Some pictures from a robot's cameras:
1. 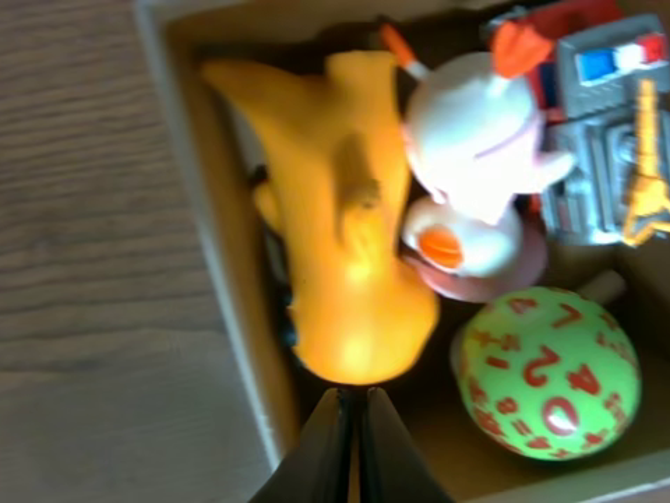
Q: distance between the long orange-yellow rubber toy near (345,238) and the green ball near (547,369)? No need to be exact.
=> About 9 cm, straight-line.
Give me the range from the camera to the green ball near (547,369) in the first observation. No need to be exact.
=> I'd estimate 16 cm.
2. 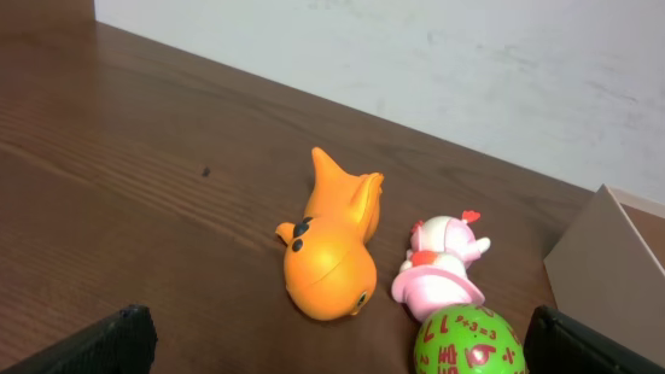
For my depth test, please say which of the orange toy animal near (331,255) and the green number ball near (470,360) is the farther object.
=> The orange toy animal is more distant.
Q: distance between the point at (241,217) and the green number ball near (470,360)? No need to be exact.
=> Roughly 22 cm.
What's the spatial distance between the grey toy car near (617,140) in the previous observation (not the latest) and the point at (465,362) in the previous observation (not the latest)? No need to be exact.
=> About 10 cm, straight-line.
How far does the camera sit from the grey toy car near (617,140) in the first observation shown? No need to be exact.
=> Depth: 16 cm.
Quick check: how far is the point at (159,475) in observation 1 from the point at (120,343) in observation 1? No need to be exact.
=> My estimate is 8 cm.
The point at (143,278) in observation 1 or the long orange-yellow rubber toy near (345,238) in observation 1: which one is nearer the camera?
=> That's the long orange-yellow rubber toy near (345,238) in observation 1.
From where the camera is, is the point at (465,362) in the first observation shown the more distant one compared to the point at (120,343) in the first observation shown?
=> nope
